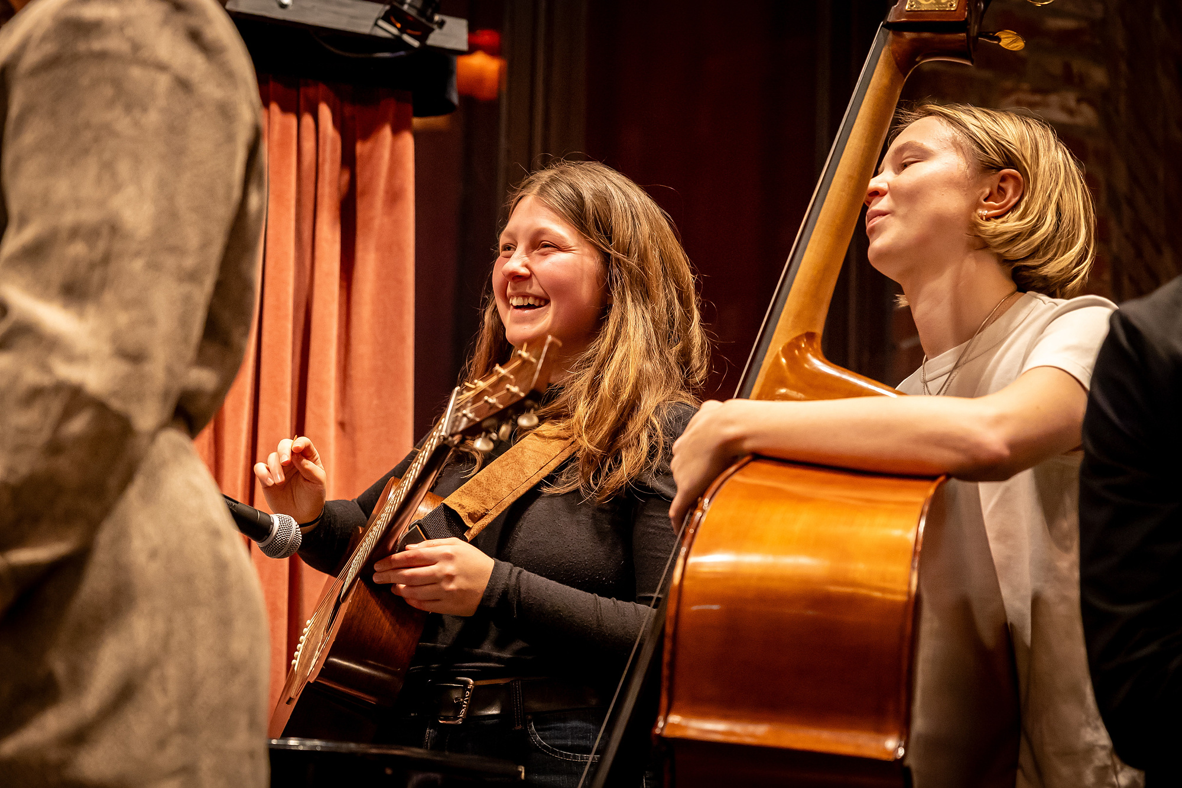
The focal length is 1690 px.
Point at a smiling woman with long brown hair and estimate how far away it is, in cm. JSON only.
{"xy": [577, 517], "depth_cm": 195.3}
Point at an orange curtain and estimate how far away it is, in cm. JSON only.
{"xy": [324, 316], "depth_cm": 283.3}
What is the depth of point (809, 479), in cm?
169.7
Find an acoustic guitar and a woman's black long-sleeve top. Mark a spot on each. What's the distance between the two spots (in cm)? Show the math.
Acoustic guitar: at (367, 610), depth ≈ 185.2 cm
Woman's black long-sleeve top: at (540, 573), depth ≈ 193.1 cm
Offset across the image ≈ 19.0 cm
Depth offset = 193.1 - 185.2 = 7.9 cm
Distance = √(offset across the image² + depth offset²) = √(19.0² + 7.9²) = 20.6 cm
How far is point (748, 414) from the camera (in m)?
1.737
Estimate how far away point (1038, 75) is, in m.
2.845
